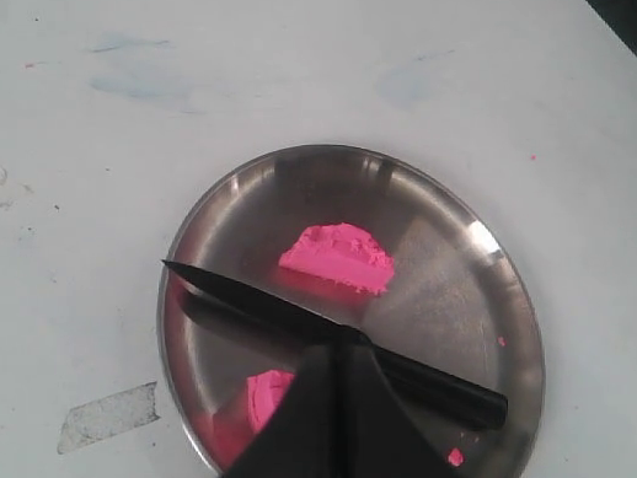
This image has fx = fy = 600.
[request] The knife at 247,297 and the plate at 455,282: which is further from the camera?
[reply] the plate
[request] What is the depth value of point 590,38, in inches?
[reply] 25.6 in
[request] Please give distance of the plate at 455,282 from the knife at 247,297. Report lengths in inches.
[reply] 6.1 in
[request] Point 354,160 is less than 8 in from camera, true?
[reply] no
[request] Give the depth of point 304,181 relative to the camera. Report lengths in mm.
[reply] 428 mm
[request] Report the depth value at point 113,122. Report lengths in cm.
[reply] 41.7 cm
